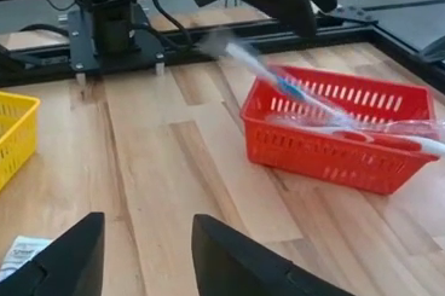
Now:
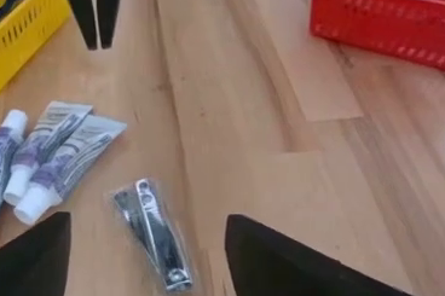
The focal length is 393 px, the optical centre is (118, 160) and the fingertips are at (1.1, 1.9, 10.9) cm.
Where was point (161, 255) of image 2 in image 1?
out of view
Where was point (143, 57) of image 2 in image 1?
[102, 189]
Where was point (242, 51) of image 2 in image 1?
[191, 179]
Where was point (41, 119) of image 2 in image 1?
[8, 257]
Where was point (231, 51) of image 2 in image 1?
[182, 180]
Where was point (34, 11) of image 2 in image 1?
[3, 151]
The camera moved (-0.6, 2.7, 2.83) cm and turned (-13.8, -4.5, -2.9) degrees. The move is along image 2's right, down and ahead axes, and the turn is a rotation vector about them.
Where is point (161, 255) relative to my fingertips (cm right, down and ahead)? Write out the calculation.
In image 1: out of view, so can't triangulate
Estimated depth ~ 22.7 cm
Right of the camera = (x - centre x) * depth / focal length = (161 - 118) * 22.7 / 393 = 2.5 cm
Down from the camera = (y - centre y) * depth / focal length = (255 - 160) * 22.7 / 393 = 5.5 cm
Offset = (right, down, depth) - fingertips = (2.5, 5.5, 22.7) - (1.1, 1.9, 10.9) = (1.4, 3.6, 11.8) cm
Would the fingertips close on that exact spot? no
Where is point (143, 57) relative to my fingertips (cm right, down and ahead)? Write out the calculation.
In image 1: (102, 189)
Lens distortion: small
Corrected for the turn = (102, 189) rotated by (13.8, 4.5, 2.9) degrees = (134, 94)
Parallax in y = 94 - 57 = 37 px
Pixels from centre = 94 - 160 = -66 px
Depth = (focal length * move down - pixels from centre * move ahead) / parallax = (393 * 2.7 - (-66) * 2.83) / 37 = (1061.1 - (-186.78)) / 37 = 1247.88 / 37 = 33.7 cm
Right of the camera = (x - centre x) * depth / focal length = (143 - 118) * 33.7 / 393 = 2.1 cm
Down from the camera = (y - centre y) * depth / focal length = (57 - 160) * 33.7 / 393 = -8.8 cm
Offset = (right, down, depth) - fingertips = (2.1, -8.8, 33.7) - (1.1, 1.9, 10.9) = (1.0, -10.7, 22.8) cm
Would the fingertips close on that exact spot? no
